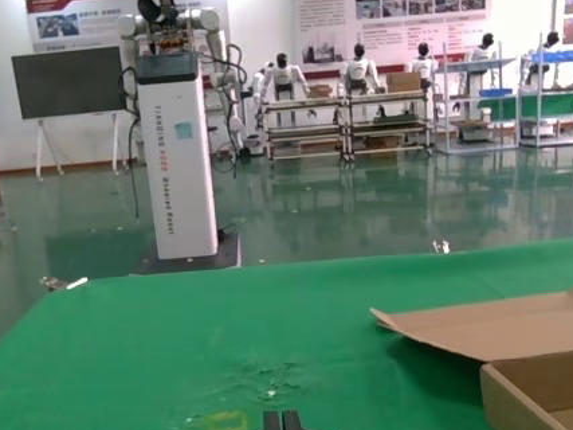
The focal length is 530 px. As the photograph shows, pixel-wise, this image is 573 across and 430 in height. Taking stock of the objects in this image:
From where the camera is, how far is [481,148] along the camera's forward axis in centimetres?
575.0

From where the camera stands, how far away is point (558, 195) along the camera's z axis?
4131 mm

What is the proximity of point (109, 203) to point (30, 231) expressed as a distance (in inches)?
34.44

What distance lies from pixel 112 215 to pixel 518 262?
13.186 feet

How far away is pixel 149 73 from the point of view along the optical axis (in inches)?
107.36

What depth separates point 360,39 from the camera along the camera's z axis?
6.655 metres

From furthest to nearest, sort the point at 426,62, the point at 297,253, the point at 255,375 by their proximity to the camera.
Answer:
the point at 426,62 > the point at 297,253 > the point at 255,375

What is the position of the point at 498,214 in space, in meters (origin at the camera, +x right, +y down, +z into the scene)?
(1.444, -0.002, 3.722)

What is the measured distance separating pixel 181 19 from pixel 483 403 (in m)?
2.653

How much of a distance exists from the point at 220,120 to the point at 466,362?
546.4cm

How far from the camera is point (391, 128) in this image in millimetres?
5939

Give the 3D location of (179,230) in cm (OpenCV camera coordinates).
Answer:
(-60.9, 8.8, 294.8)

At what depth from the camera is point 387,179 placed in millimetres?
4942

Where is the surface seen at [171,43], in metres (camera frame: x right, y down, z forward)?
(-0.610, -0.902, 2.761)

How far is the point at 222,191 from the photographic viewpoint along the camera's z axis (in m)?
4.959

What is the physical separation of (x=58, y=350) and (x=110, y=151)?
631.8 centimetres

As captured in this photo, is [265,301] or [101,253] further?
[101,253]

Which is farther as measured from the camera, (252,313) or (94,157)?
(94,157)

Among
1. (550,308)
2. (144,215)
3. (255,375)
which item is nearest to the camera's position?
(255,375)

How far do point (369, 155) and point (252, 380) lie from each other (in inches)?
212.66

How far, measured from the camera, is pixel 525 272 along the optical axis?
85.8 centimetres

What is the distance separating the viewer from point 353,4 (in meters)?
6.562

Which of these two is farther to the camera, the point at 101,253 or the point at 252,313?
the point at 101,253
